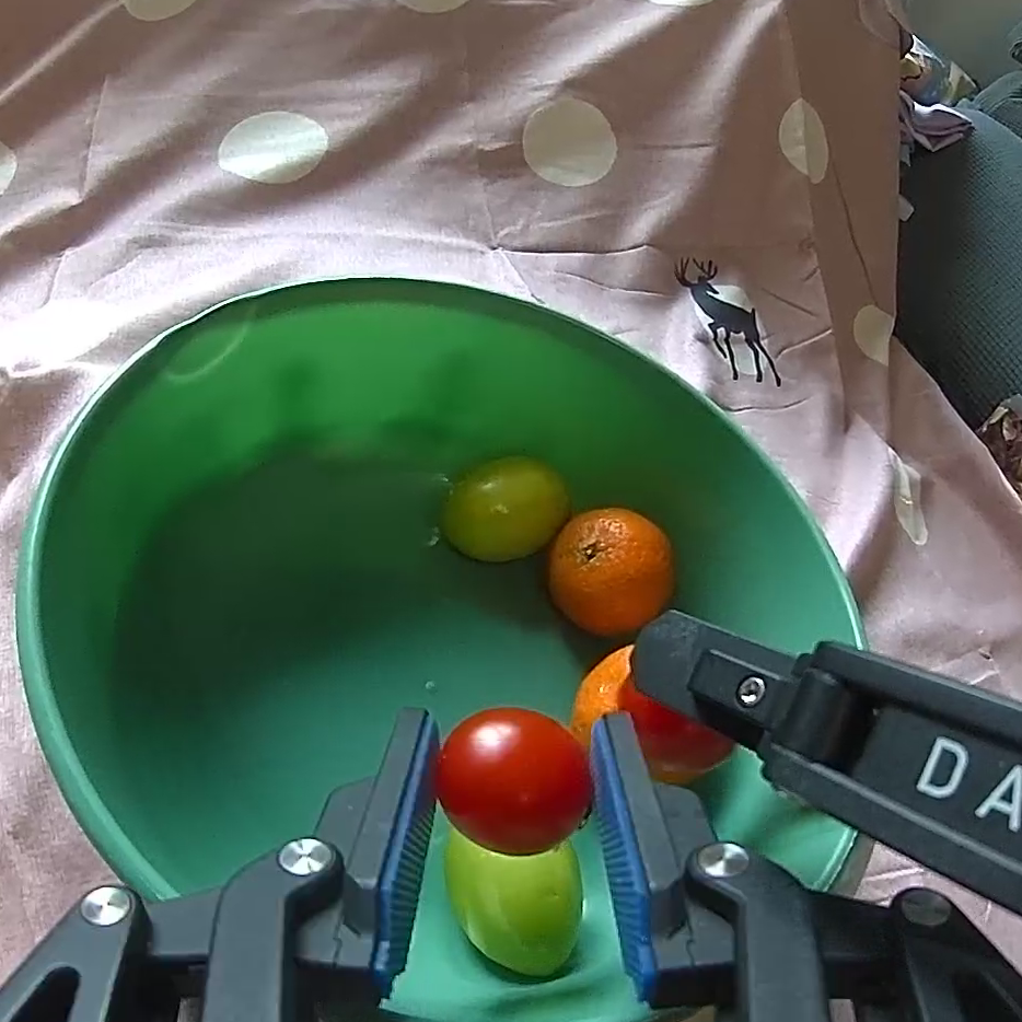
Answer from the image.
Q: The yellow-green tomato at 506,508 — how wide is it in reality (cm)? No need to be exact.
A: Around 4 centimeters, I'd say.
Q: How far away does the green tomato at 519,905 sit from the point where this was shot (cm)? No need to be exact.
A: Depth: 14 centimeters.
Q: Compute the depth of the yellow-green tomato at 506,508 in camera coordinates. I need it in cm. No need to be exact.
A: Maybe 22 centimeters.
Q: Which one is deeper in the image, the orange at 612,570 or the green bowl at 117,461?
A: The orange lies farther out.
